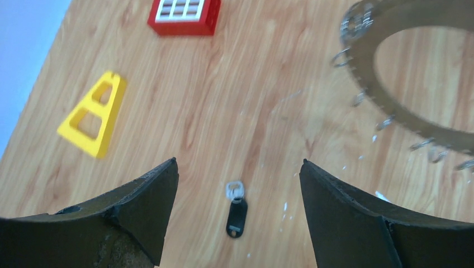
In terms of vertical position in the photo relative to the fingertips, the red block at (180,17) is further up.
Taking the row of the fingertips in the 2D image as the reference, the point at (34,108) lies above it.
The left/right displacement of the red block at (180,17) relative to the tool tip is 9cm to the left.
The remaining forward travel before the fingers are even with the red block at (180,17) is 26cm.
